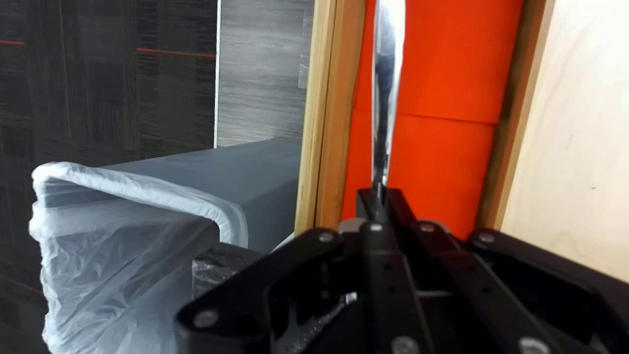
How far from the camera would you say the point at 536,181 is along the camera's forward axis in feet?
1.069

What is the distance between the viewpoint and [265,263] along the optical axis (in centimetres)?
10.6

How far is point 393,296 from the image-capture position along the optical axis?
0.086 meters

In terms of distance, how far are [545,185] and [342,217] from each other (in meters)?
0.191

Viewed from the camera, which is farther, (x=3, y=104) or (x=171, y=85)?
(x=3, y=104)

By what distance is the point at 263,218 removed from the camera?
54.6 cm

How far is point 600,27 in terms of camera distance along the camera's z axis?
288 mm

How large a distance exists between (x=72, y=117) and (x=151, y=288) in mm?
1158

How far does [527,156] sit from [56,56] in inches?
70.25

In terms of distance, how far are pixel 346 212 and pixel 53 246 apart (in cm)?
51.9

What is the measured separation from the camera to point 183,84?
128.6 cm

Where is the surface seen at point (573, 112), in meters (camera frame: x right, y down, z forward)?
(0.217, -0.056, 0.306)

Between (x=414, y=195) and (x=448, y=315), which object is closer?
(x=448, y=315)

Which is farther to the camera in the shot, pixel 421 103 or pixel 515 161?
pixel 421 103

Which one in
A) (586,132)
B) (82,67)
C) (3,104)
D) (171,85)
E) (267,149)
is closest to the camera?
(586,132)

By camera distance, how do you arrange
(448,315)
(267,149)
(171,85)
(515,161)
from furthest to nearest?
(171,85) > (267,149) > (515,161) > (448,315)

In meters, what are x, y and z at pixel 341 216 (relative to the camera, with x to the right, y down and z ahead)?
(0.027, 0.040, 0.384)

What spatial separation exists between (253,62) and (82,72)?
794mm

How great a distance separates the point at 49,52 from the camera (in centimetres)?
150.0

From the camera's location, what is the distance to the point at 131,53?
134.3cm

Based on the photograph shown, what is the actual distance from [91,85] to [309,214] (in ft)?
4.906

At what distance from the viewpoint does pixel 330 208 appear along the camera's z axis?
1.174 feet

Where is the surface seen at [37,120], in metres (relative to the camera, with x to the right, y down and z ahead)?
(-1.246, -0.259, 1.614)
